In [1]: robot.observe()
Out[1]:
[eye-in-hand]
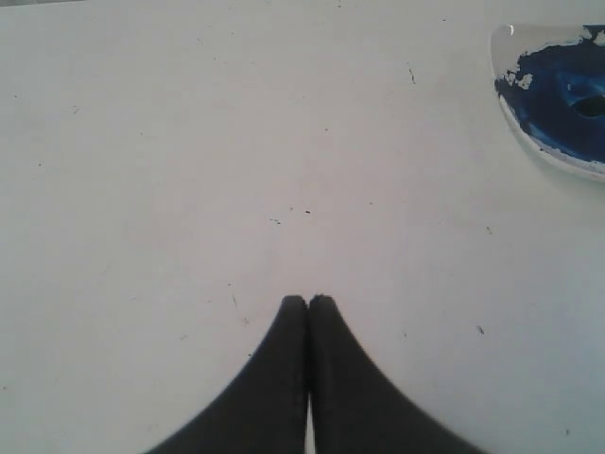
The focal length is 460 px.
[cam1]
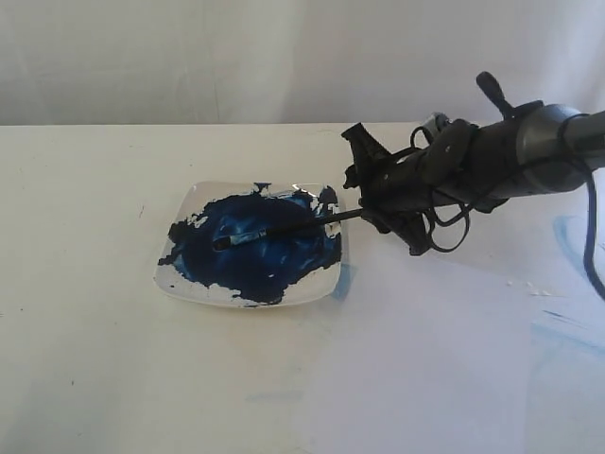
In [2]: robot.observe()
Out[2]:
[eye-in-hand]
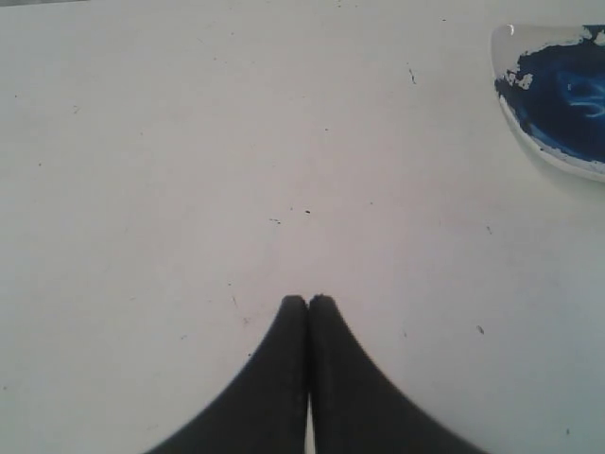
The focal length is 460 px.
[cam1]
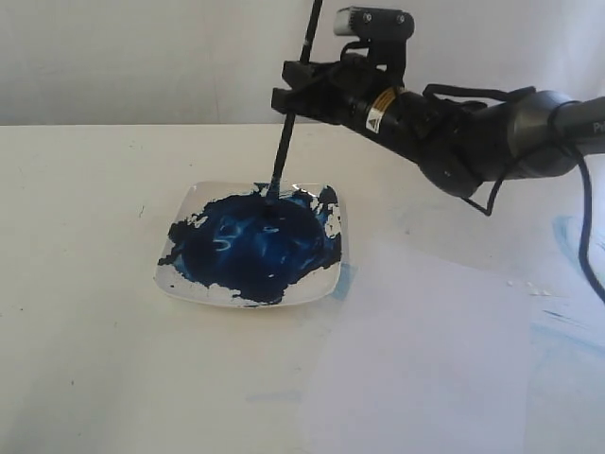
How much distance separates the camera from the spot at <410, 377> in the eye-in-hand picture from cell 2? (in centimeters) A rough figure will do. Estimated at 23 cm.
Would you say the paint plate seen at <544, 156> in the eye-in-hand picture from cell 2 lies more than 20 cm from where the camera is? Yes.
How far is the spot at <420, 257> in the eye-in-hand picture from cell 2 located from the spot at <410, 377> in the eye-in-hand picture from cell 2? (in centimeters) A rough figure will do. Around 8 cm.
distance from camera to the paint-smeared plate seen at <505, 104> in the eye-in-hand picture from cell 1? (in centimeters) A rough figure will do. That's 36 cm.
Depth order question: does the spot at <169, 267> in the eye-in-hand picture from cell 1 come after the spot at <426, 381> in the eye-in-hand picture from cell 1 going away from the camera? Yes.
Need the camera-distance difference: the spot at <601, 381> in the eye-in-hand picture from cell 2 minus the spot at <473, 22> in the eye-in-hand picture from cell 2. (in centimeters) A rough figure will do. Just about -28 cm.
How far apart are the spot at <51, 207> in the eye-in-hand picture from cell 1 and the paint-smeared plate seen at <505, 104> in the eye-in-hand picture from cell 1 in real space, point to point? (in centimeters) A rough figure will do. The distance is about 35 cm.
